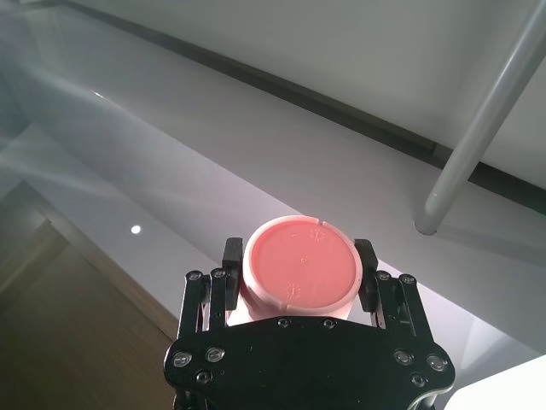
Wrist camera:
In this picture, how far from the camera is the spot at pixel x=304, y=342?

10.9cm

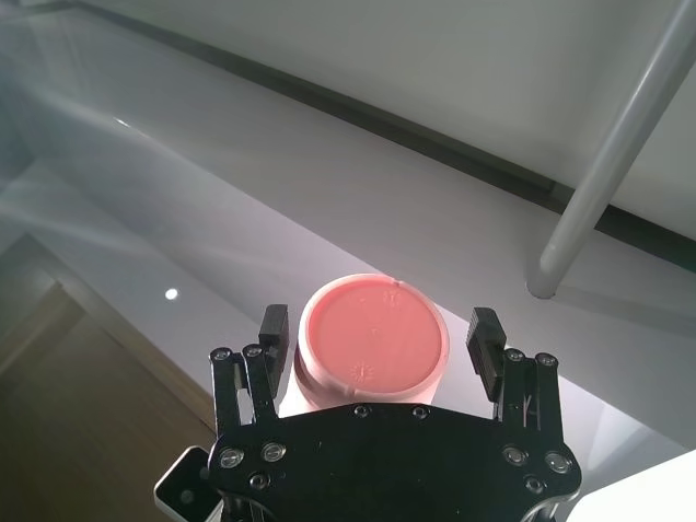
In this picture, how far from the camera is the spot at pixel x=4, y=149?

170.7cm

